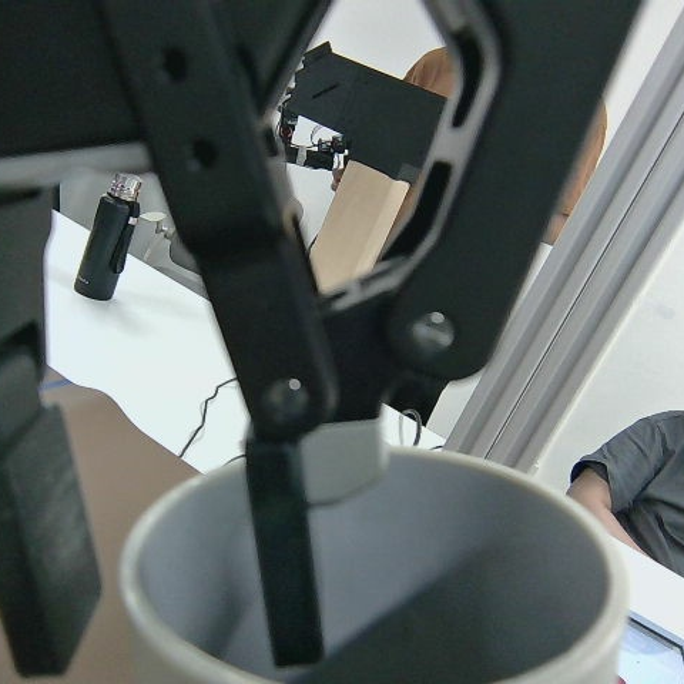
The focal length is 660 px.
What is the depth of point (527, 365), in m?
0.462
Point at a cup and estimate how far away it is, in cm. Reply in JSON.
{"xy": [462, 573], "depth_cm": 14.7}
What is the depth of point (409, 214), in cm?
9.0
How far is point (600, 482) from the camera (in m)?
1.373
